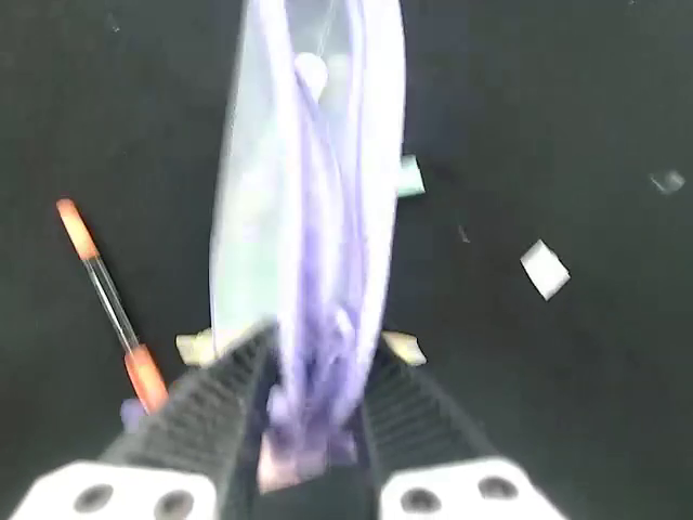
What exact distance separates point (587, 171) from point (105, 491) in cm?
33.8

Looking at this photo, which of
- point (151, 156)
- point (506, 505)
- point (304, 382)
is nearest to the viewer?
point (506, 505)

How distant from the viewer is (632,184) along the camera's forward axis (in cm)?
33.2

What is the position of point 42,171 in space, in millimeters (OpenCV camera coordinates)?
(-179, -50, 297)

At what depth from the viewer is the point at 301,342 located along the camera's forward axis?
0.366 ft

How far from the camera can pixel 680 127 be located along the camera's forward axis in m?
0.341

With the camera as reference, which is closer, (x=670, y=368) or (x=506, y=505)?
(x=506, y=505)

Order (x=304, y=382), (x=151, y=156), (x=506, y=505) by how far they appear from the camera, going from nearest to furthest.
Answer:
(x=506, y=505) → (x=304, y=382) → (x=151, y=156)

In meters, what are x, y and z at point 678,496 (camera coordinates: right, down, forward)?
(0.215, 0.154, 0.310)

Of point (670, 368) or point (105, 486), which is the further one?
point (670, 368)

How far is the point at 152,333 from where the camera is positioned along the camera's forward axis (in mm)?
291

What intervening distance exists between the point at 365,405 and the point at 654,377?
11.70 inches

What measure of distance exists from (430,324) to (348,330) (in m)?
0.205

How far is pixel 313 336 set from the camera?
11.3cm

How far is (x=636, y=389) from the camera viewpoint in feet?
1.033

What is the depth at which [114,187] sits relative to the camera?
300 millimetres

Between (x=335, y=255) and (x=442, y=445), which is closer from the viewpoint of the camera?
(x=442, y=445)

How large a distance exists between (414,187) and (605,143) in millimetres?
137

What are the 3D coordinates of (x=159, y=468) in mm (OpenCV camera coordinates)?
(-30, 35, 80)

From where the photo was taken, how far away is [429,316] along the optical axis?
1.009 ft

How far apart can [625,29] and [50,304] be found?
42.0 centimetres

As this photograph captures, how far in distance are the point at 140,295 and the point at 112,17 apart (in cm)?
17.7

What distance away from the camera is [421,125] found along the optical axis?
0.323 meters
